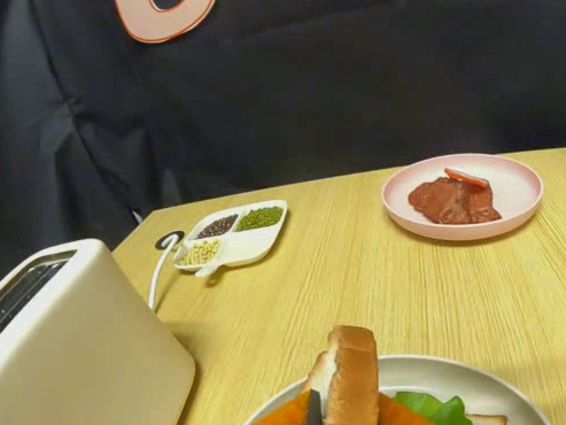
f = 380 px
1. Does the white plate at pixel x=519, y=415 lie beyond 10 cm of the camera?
yes
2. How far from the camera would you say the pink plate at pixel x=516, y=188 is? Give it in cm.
Maybe 43.7 cm.
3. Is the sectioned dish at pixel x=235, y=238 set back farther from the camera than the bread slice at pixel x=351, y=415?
yes
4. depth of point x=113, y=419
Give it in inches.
Depth: 7.7 in.
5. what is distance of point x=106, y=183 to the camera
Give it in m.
0.969 m from the camera.
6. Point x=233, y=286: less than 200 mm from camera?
no
